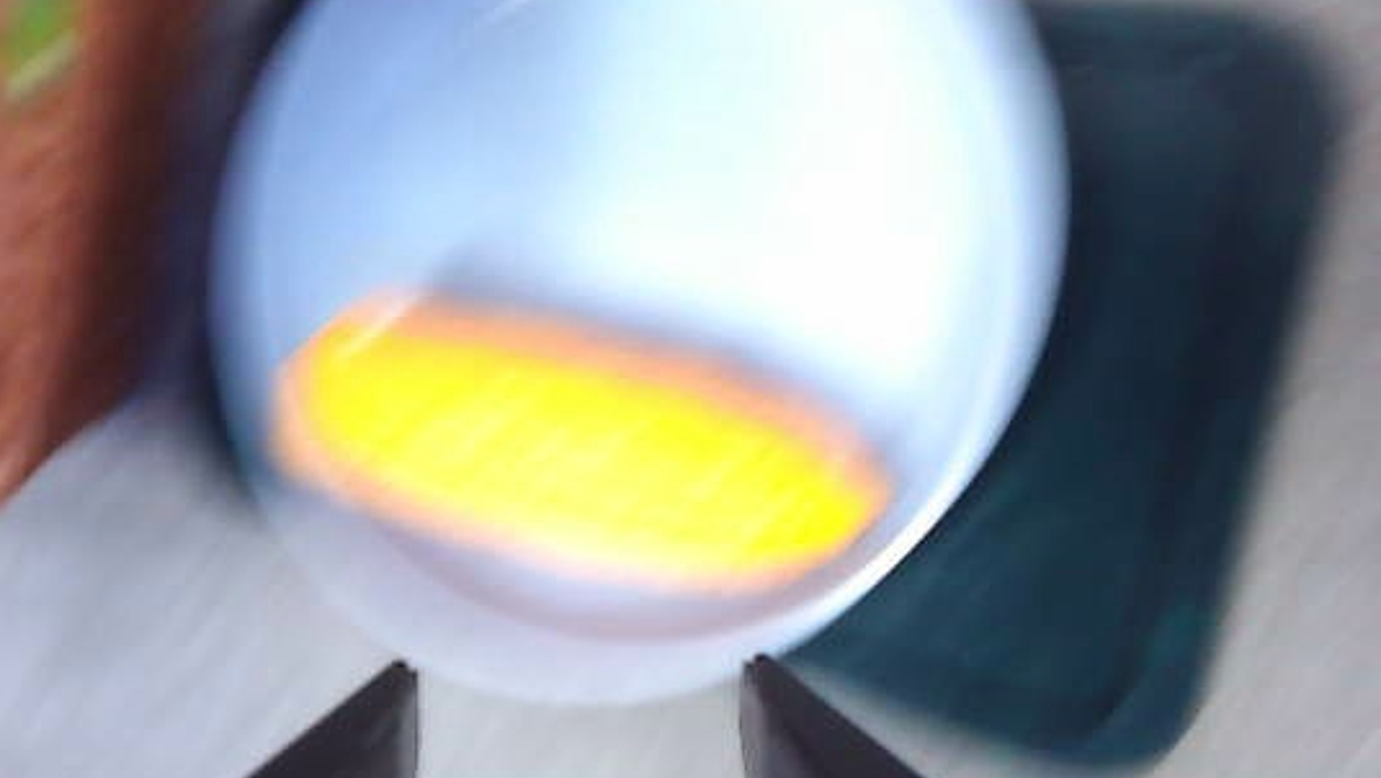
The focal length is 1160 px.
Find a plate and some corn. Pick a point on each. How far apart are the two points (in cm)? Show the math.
Plate: at (686, 112), depth ≈ 27.9 cm
Corn: at (583, 446), depth ≈ 24.4 cm
Offset across the image ≈ 8.3 cm
Depth offset = 27.9 - 24.4 = 3.5 cm
Distance = √(offset across the image² + depth offset²) = √(8.3² + 3.5²) = 9.0 cm
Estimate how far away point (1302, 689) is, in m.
0.222
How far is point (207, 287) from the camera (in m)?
0.348
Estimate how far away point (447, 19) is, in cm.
30.0
